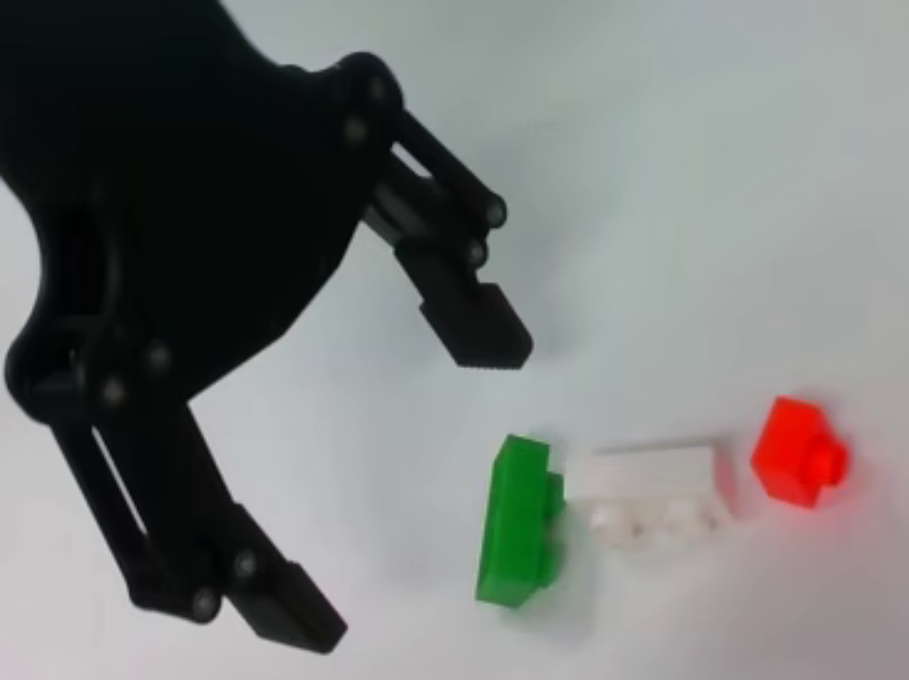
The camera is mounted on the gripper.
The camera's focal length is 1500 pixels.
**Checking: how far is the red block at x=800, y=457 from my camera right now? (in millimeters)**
around 291 mm

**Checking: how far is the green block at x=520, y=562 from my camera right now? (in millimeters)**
around 304 mm

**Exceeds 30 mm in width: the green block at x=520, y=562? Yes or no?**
no

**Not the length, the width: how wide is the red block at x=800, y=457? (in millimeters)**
around 18 mm

